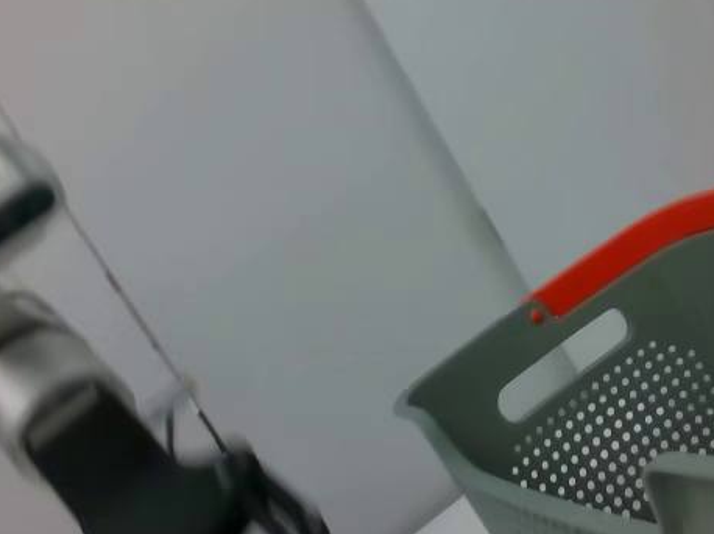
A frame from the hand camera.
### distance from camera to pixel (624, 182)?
The range from the camera to pixel (624, 182) is 746 mm.

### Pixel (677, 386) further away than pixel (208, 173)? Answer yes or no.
no

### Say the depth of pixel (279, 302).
From where the picture was taken, pixel (279, 302) is about 868 mm away.

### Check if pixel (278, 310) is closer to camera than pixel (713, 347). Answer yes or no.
no

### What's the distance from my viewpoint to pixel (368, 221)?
Along the camera's viewing axis, pixel (368, 221) is 899 mm out.

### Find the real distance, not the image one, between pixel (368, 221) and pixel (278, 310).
The 3D distance between pixel (368, 221) and pixel (278, 310) comes to 122 mm.

